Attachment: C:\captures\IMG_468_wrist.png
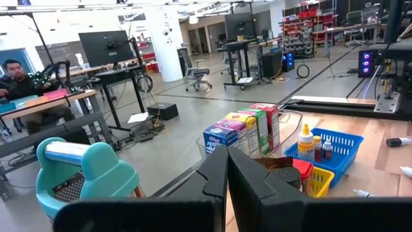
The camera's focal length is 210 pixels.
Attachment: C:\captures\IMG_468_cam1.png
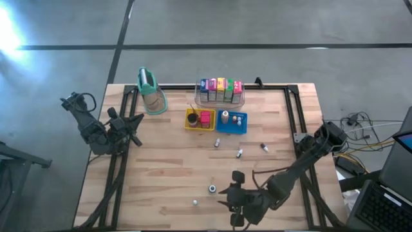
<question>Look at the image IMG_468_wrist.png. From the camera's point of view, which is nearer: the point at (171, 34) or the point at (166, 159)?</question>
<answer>The point at (166, 159)</answer>
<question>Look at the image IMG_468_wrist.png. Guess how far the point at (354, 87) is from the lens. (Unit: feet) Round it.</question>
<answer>9ft</answer>
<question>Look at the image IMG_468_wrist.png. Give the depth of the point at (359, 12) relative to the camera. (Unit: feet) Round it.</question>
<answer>12ft</answer>
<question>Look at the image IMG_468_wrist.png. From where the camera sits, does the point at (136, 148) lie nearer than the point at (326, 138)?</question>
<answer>No</answer>
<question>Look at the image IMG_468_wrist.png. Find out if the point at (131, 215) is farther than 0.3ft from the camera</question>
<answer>No</answer>
